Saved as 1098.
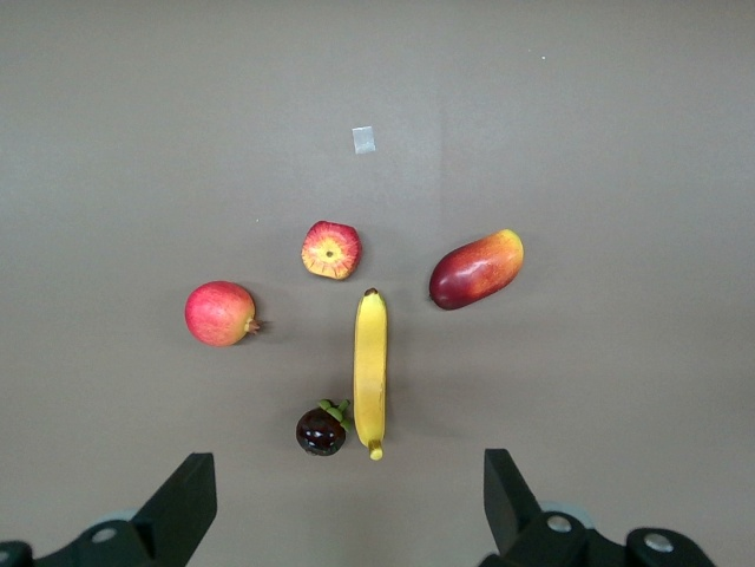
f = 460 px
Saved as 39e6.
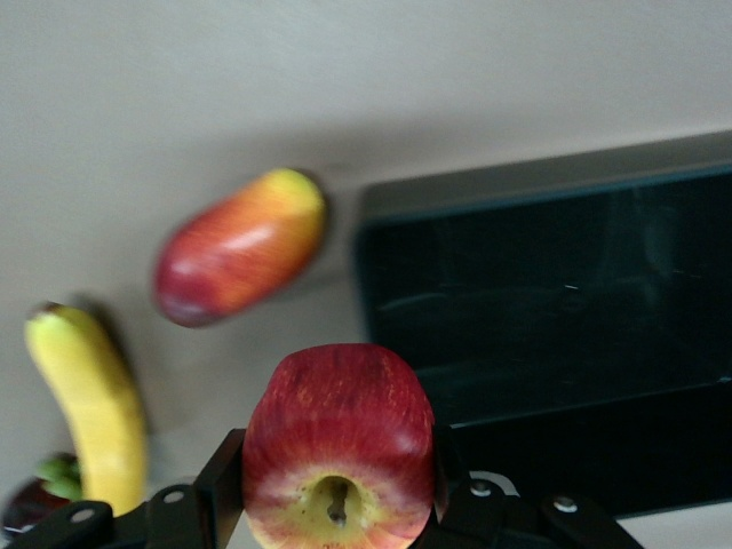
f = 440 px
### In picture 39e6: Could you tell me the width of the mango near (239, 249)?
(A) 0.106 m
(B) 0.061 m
(B) 0.061 m

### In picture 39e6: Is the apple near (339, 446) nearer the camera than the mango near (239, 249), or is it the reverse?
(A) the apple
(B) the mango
(A) the apple

